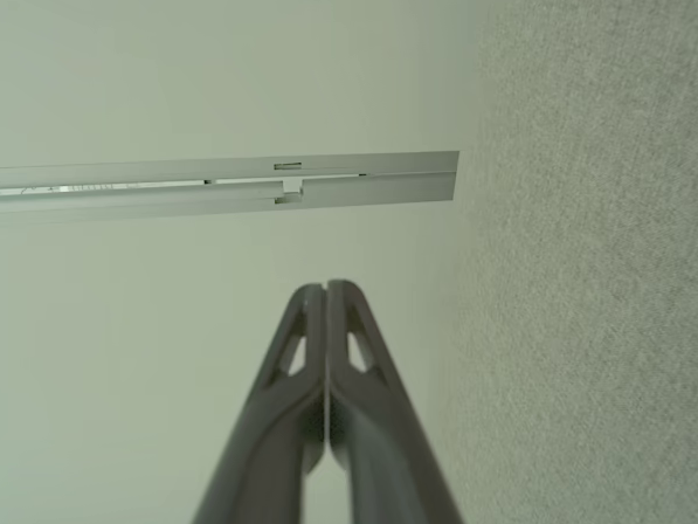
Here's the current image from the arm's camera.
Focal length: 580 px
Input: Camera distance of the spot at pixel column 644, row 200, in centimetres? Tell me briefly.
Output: 20.0 cm, roughly.
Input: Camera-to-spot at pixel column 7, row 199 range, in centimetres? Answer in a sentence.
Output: I'd say 71.4 cm.
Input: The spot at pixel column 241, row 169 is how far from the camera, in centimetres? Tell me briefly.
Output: Roughly 74.1 cm.
